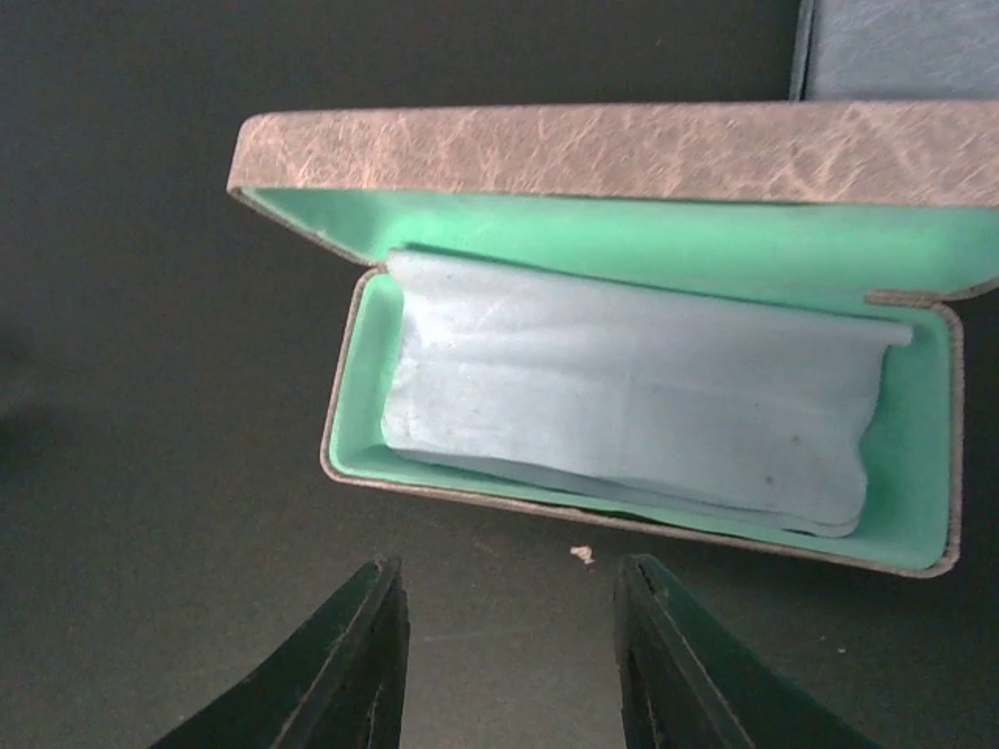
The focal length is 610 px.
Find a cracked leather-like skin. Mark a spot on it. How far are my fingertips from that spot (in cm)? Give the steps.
Where the fingertips would meet: at (510, 589), depth ≈ 9.6 cm
Cracked leather-like skin: at (820, 152), depth ≈ 9.6 cm
Forward = object depth − fingertip depth = 9.6 − 9.6 = 0.0 cm
Right of the fingertips ≈ 4.9 cm
Down from the fingertips ≈ -6.9 cm
Distance = √(forward² + right² + down²) = √(0.0² + 4.9² + (-6.9)²) = 8.5 cm
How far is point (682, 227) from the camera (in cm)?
11.8
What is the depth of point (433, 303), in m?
0.185
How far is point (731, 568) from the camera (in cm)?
15.9
